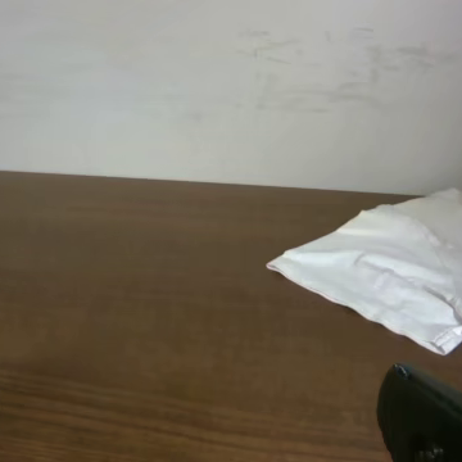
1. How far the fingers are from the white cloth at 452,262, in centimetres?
41.0 cm.
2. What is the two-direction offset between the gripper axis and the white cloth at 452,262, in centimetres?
Right 26.2 cm, then down 12.8 cm.
